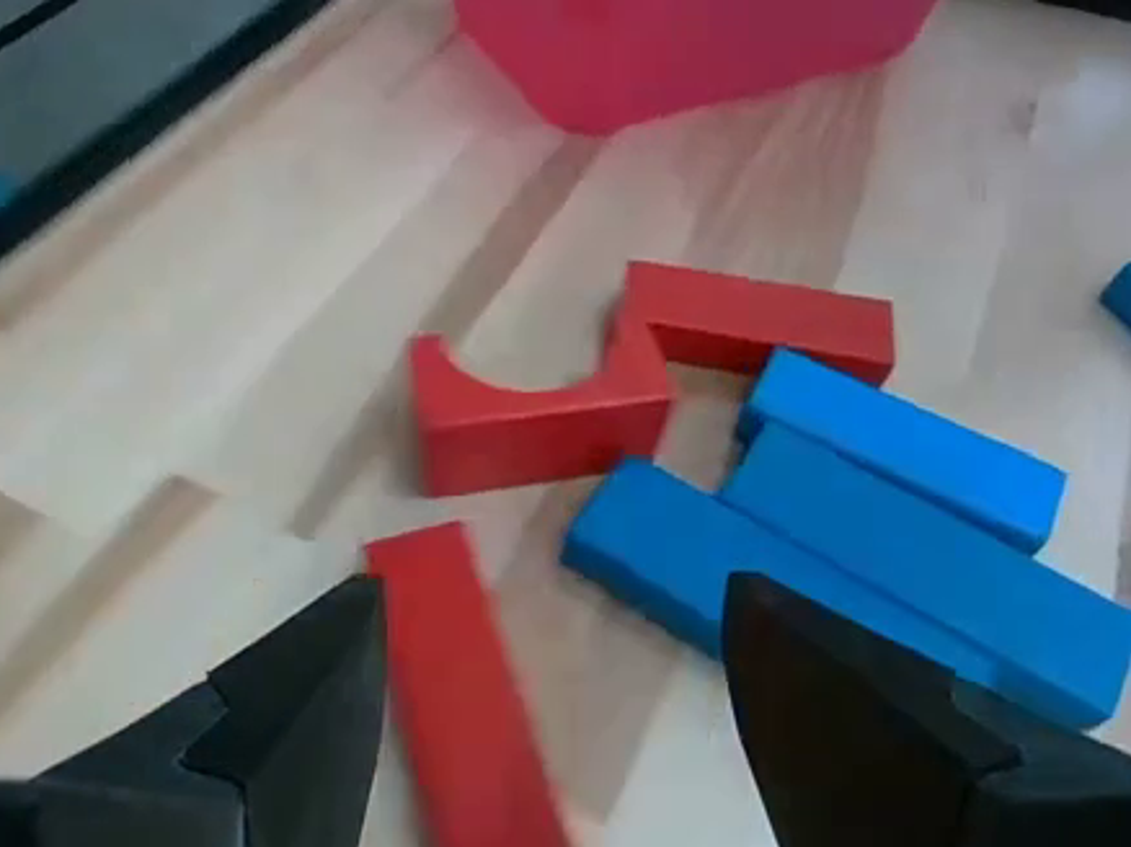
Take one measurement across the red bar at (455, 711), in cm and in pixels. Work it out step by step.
Actual span: about 2.5 cm
Edge pixels: (399, 730), (519, 690)
Span in the image = sqrt((519 - 399)^2 + (730 - 690)^2) = 126 px
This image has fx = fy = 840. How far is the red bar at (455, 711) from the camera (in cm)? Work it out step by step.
Depth = focal length * actual span / span in the image = 840 * 2.5 / 126 = 16.7 cm
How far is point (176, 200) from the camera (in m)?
0.278
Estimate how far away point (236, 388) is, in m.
0.232
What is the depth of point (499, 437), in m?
0.196
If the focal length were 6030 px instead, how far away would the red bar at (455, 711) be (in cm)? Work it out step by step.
Depth = focal length * actual span / span in the image = 6030 * 2.5 / 126 = 119.6 cm
